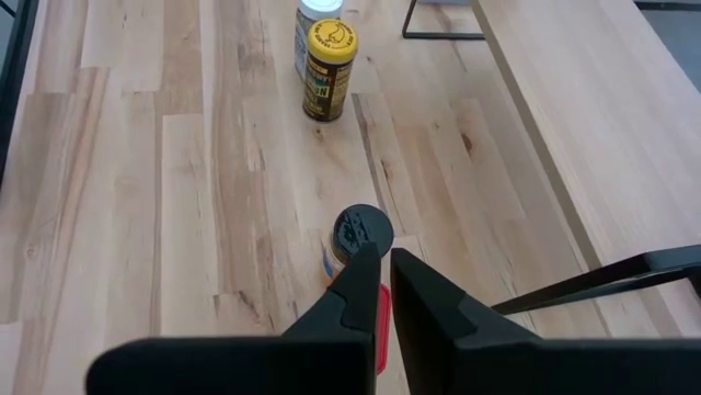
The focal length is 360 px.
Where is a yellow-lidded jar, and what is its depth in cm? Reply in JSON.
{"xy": [332, 40], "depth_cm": 33.8}
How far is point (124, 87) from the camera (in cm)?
40.5
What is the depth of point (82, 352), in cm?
29.2
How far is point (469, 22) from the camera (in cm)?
55.8
